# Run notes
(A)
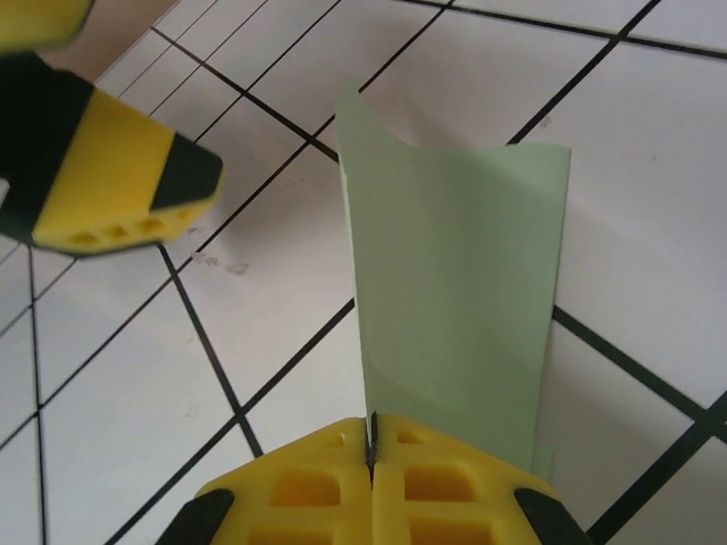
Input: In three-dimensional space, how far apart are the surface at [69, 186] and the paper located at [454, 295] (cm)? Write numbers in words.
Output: Thirteen centimetres.
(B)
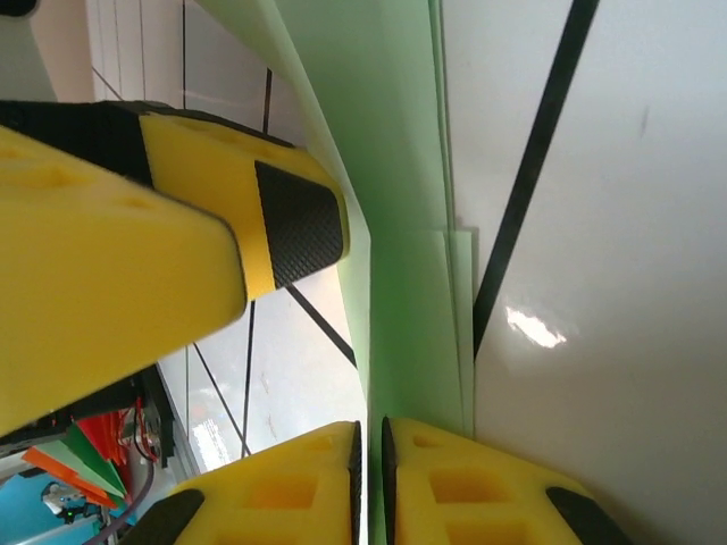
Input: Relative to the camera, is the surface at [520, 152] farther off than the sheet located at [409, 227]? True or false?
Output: False.
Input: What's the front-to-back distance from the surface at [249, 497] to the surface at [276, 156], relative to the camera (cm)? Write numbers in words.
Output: Four centimetres.
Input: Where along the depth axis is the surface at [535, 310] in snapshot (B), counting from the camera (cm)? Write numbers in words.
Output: Seven centimetres.
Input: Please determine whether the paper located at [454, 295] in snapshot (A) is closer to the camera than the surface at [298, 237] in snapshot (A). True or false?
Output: True.
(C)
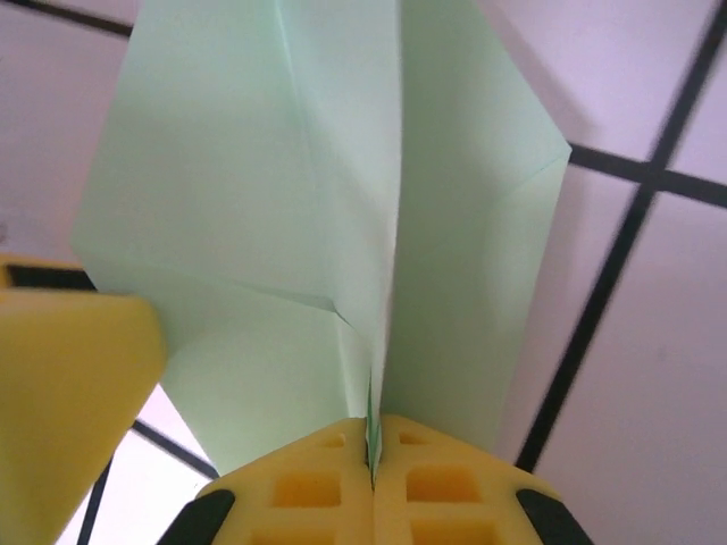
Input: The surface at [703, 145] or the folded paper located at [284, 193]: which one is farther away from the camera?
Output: The folded paper located at [284, 193].
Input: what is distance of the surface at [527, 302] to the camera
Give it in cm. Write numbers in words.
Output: Nine centimetres.
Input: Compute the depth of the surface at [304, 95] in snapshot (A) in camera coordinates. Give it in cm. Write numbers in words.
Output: Twenty-six centimetres.
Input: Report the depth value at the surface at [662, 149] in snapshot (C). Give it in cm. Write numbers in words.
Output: Eight centimetres.
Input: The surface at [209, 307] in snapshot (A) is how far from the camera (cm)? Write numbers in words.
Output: Twenty-one centimetres.
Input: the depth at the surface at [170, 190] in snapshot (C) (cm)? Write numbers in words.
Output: Twelve centimetres.
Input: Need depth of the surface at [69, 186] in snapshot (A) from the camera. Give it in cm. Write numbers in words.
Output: Fifteen centimetres.
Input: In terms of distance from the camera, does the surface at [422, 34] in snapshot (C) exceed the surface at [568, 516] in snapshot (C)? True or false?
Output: True.
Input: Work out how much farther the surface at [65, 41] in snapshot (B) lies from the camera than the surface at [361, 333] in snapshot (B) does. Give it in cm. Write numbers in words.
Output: Forty centimetres.
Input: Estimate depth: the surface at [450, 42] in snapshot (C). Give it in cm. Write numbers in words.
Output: Nine centimetres.
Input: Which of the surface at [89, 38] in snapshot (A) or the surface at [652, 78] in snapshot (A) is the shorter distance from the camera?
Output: The surface at [652, 78] in snapshot (A).
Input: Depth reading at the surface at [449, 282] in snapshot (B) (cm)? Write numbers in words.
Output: Eight centimetres.
